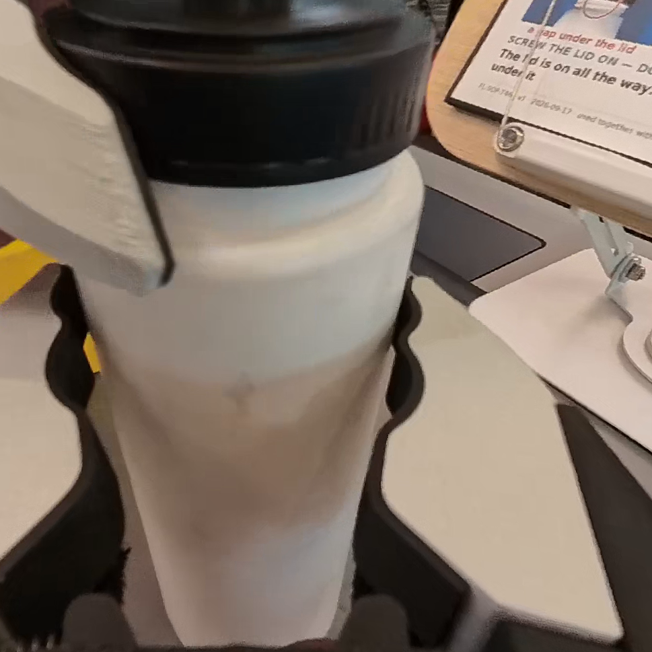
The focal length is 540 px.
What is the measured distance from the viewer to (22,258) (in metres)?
0.23

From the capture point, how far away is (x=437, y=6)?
3561 mm

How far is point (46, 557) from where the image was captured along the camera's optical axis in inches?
2.40

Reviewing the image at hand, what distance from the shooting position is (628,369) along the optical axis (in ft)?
1.13

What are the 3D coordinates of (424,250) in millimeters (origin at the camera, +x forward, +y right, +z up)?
(438, 71, 59)

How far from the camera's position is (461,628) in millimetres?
68

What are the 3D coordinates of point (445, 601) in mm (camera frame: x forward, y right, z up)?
(68, 13, -33)

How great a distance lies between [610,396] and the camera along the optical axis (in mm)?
325

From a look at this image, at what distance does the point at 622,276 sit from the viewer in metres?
0.38

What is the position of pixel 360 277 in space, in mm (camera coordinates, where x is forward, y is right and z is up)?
(93, 5, 8)

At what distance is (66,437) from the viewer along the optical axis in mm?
75

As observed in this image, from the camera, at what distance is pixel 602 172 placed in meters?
0.23
